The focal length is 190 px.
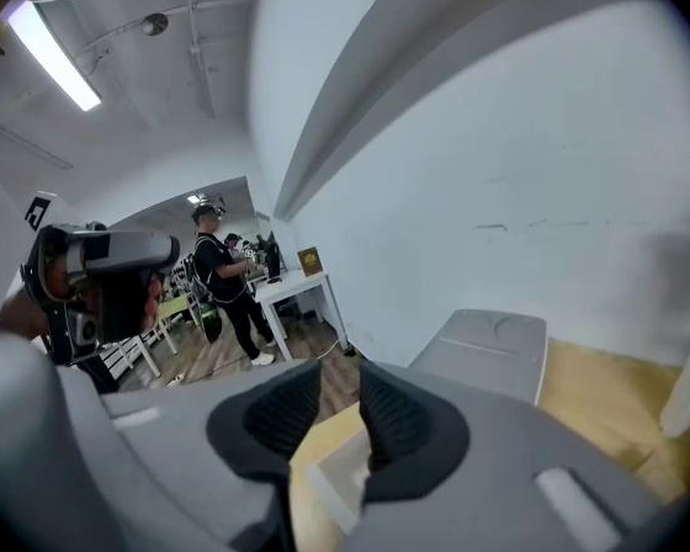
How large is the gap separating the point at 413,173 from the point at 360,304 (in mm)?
831

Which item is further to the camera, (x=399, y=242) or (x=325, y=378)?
(x=325, y=378)

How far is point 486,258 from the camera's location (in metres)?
0.385

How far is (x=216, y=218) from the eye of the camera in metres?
1.475

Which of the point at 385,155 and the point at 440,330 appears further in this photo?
the point at 385,155

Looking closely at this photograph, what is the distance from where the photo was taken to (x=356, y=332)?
4.564 ft

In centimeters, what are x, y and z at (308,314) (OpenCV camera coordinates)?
(-52.6, 56.6, 263.8)

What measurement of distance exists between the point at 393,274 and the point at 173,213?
550.3cm

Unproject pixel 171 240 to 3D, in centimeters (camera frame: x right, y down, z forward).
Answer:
(-14.7, -2.9, 12.1)

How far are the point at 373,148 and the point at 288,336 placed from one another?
217.1 cm

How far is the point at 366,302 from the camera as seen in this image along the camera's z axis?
106.9 cm

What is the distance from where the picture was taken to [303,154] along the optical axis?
0.849 meters

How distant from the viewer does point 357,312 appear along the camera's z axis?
4.053ft

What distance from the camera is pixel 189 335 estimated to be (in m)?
2.955

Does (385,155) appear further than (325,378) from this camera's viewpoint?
No

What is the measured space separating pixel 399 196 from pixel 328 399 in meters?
1.319

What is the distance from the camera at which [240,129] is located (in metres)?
1.990

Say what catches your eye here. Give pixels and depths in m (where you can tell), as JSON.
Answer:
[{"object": "box", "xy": [336, 473]}, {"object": "lid", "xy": [488, 343], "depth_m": 0.267}]
